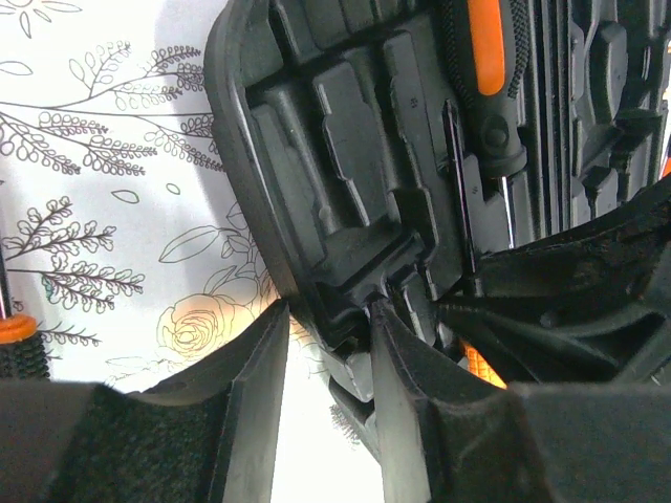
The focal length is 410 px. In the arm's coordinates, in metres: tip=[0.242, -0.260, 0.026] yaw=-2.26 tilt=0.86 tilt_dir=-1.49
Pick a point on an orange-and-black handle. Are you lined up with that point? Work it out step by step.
Orange-and-black handle: at (485, 31)
Where the gripper would land, going straight down: (328, 308)
Gap right in the image ≈ 0.058 m
Gap up in the image ≈ 0.095 m
Image right, in the arm's axes = (cos(yaw), sin(yaw)) = (cos(-2.26), sin(-2.26)) = (-0.636, -0.772)
Image up, in the arm's axes = (-sin(yaw), cos(yaw)) = (0.772, -0.636)
Move = gap right × image right + gap up × image up = 0.058 × (-0.636, -0.772) + 0.095 × (0.772, -0.636) = (0.036, -0.105) m
Goal = tip + move = (0.242, -0.260) + (0.036, -0.105) = (0.278, -0.365) m
Length of the move = √(0.036² + (-0.105)²) = 0.111 m
Lined up (within 0.02 m)? 0.111 ≥ 0.02, so no
